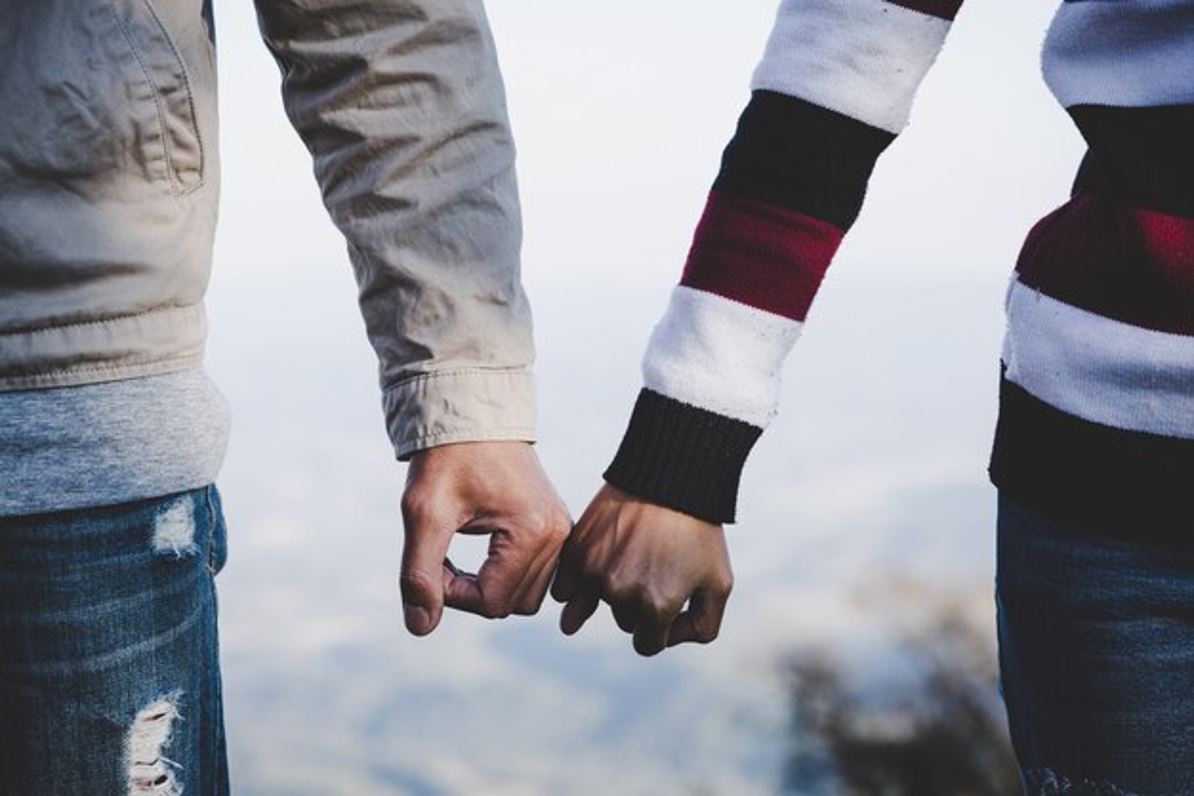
* **the ribbed knit cuff @ (683, 457) breadth:** 0.08 m.
* **estimated depth of the ribbed knit cuff @ (683, 457):** 1.23 m.
